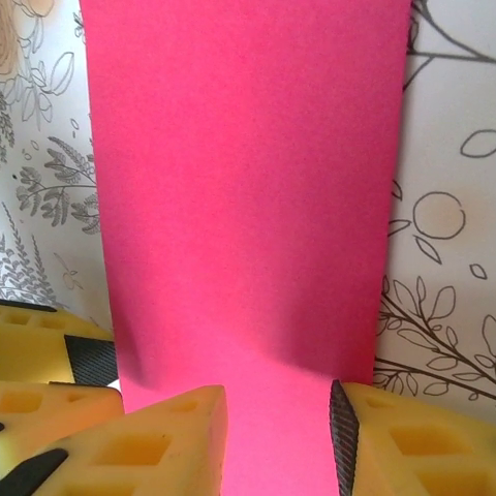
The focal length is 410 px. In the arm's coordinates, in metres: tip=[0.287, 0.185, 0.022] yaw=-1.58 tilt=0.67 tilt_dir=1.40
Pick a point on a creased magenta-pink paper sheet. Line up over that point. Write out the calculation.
Creased magenta-pink paper sheet: at (247, 114)
Spot straight below the gripper: (304, 380)
Gap right in the picture: about -0.015 m
Gap up in the picture: about 0.063 m
Picture right, in the arm's axes = (cos(yaw), sin(yaw)) = (cos(-1.58), sin(-1.58)) = (-0.009, -1.000)
Picture up, in the arm's axes = (-sin(yaw), cos(yaw)) = (1.000, -0.009)
Move = gap right * picture right + gap up * picture up = -0.015 * (-0.009, -1.000) + 0.063 * (1.000, -0.009) = (0.063, 0.014) m
Target = tip + move = (0.287, 0.185) + (0.063, 0.014) = (0.350, 0.199) m
Distance to move = sqrt(0.063^2 + 0.014^2) = 0.065 m
Lined up before moving (within 0.02 m)? 0.065 >= 0.02, so no
